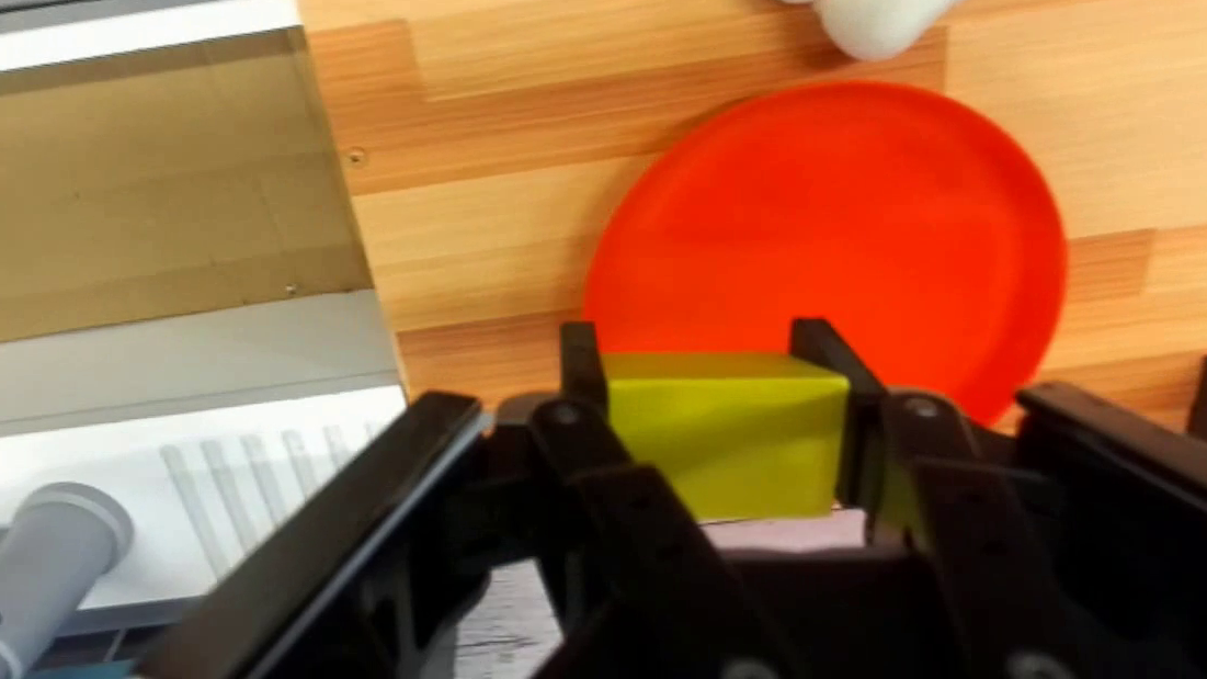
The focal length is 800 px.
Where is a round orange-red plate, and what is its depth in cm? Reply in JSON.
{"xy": [847, 205], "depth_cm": 30.8}
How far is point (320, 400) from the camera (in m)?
0.349
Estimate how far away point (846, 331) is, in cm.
33.1
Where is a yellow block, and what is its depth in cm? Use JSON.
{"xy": [730, 417], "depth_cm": 14.4}
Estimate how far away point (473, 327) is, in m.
0.329
